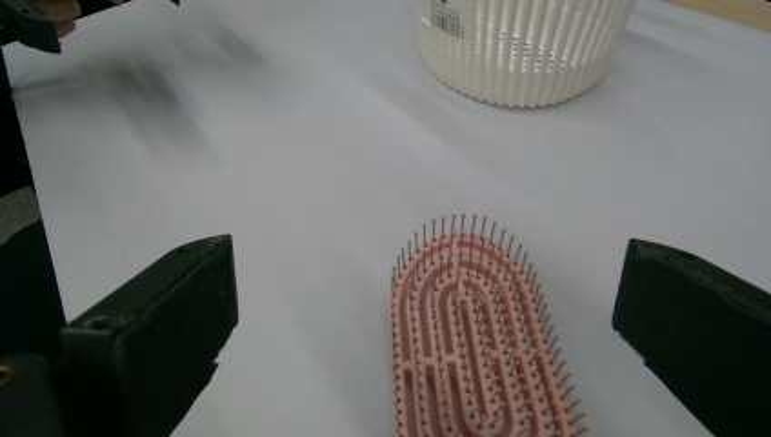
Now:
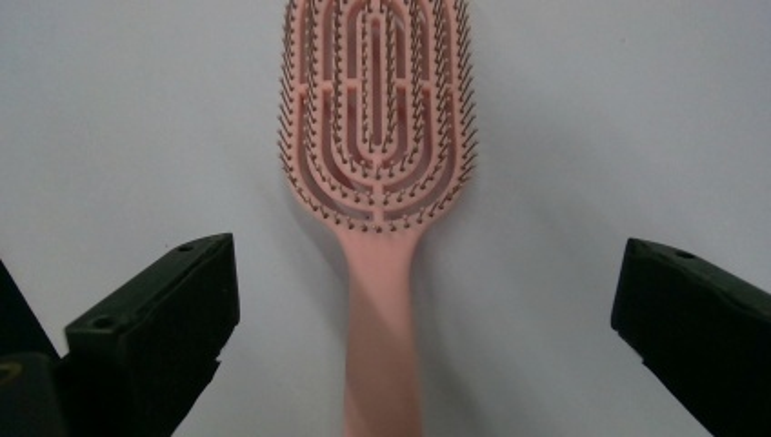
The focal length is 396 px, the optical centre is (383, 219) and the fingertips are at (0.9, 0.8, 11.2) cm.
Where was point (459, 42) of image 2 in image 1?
[536, 310]
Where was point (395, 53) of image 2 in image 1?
[484, 327]
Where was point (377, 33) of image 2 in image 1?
[466, 312]
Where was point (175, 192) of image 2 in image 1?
out of view
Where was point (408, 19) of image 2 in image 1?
[490, 297]
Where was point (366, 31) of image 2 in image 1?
[456, 312]
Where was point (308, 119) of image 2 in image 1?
[415, 393]
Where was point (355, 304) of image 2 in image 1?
out of view
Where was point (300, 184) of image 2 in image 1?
out of view
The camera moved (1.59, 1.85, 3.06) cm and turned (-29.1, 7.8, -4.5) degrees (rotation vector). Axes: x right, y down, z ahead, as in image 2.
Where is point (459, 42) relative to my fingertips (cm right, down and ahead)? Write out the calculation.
Match in image 1: (536, 310)
Lens distortion: small
With the camera's turn undone = (536, 310) rotated by (29.1, -7.8, 4.5) degrees = (477, 114)
Parallax in y = 114 - 42 = 72 px
Pixels from centre = 114 - 219 = -105 px
Depth = (focal length * move down - pixels from centre * move ahead) / parallax = (396 * 1.85 - (-105) * 3.06) / 72 = (732.6 - (-321.3)) / 72 = 1053.9 / 72 = 14.6 cm
Right of the camera = (x - centre x) * depth / focal length = (459 - 383) * 14.6 / 396 = 2.8 cm
Down from the camera = (y - centre y) * depth / focal length = (42 - 219) * 14.6 / 396 = -6.5 cm
Offset = (right, down, depth) - fingertips = (2.8, -6.5, 14.6) - (0.9, 0.8, 11.2) = (1.9, -7.3, 3.4) cm
If I closed now, would that point be between the fingertips? no
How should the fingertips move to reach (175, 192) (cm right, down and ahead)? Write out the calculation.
Match in image 1: out of view, so can't triangulate
Depth by eye: about 15.1 cm
Right of the camera = (x - centre x) * depth / focal length = (175 - 383) * 15.1 / 396 = -7.9 cm
Down from the camera = (y - centre y) * depth / focal length = (192 - 219) * 15.1 / 396 = -1.0 cm
Offset = (right, down, depth) - fingertips = (-7.9, -1.0, 15.1) - (0.9, 0.8, 11.2) = (-8.8, -1.8, 3.9) cm
If I closed now, would that point be between the fingertips? no
